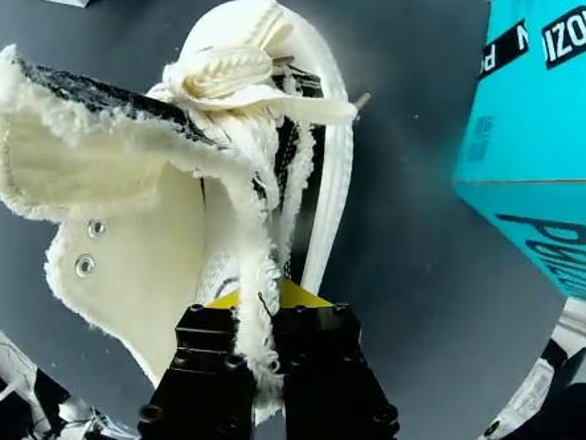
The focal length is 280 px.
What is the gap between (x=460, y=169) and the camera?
21.6 centimetres

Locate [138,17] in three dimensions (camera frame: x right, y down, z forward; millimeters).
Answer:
(-137, -177, 172)

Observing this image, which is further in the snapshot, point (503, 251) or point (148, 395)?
point (503, 251)

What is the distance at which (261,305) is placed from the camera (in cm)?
8.8

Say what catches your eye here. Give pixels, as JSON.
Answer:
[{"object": "shoe", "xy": [164, 197]}]

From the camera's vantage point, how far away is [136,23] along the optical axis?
173mm

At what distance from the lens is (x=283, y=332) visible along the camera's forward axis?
0.084 metres

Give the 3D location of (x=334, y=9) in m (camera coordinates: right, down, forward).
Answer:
(0.041, -0.184, 0.195)

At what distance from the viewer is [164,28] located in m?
0.178

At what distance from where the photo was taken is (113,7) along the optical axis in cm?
16.4

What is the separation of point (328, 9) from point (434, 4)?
5.22 inches

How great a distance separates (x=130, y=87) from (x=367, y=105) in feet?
0.647

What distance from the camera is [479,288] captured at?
249mm

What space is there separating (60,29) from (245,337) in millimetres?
322

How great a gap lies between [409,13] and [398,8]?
1.2 cm

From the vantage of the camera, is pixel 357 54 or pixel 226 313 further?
pixel 357 54

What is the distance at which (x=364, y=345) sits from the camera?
235mm

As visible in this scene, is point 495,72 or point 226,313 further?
point 495,72
